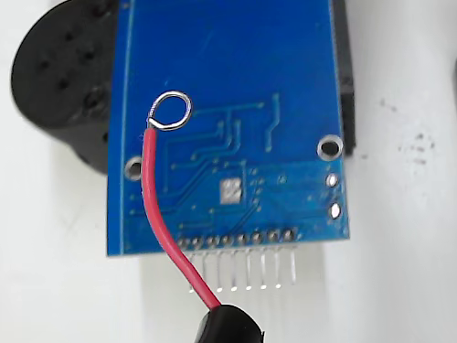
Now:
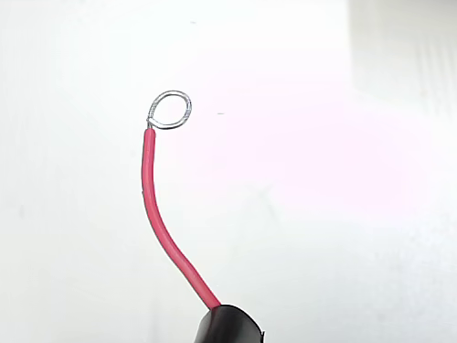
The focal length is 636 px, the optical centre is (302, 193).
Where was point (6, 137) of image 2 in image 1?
out of view
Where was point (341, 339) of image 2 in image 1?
out of view
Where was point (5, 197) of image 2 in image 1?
out of view
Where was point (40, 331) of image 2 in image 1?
out of view
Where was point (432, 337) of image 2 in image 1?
out of view
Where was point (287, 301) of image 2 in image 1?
out of view
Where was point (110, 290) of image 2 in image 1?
out of view
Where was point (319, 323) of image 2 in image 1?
out of view
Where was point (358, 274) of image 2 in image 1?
out of view
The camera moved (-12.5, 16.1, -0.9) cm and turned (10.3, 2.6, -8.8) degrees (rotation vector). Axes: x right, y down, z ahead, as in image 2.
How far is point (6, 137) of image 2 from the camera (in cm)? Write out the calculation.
Same point in image 1: out of view, so can't triangulate
Depth ≈ 40.1 cm
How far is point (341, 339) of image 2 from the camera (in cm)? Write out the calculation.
Same point in image 1: out of view, so can't triangulate
Depth ≈ 33.6 cm
